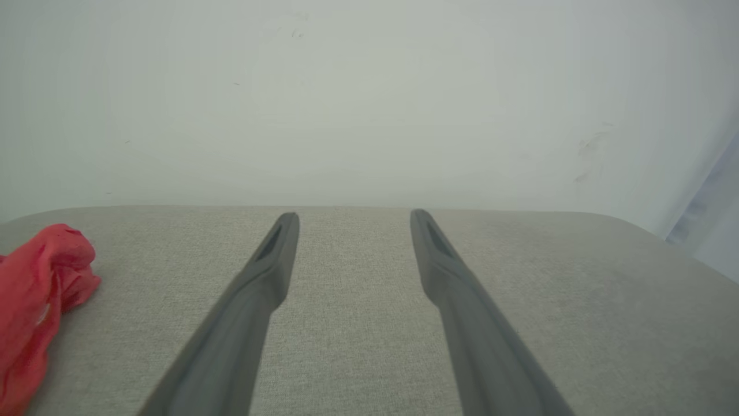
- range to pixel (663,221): 89.9 cm
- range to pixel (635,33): 60.2 cm
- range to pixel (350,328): 24.7 cm
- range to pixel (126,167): 54.1 cm
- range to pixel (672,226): 92.4 cm
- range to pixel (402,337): 24.6 cm
